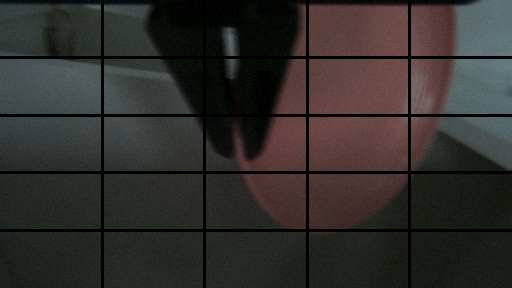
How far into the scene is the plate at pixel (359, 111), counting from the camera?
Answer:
Roughly 16.5 centimetres from the viewpoint.
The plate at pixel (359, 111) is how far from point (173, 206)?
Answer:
About 18.3 centimetres.
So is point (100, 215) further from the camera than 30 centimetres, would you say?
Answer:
No
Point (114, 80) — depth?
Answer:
Roughly 18.1 centimetres.
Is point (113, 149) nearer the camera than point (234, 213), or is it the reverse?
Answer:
I'd say point (113, 149).
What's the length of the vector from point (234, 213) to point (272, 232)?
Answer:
About 5.9 centimetres, straight-line.
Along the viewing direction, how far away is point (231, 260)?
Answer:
It's about 30.5 centimetres away.
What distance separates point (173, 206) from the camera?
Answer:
Maybe 24.3 centimetres.
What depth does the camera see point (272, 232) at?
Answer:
Close to 30.1 centimetres.
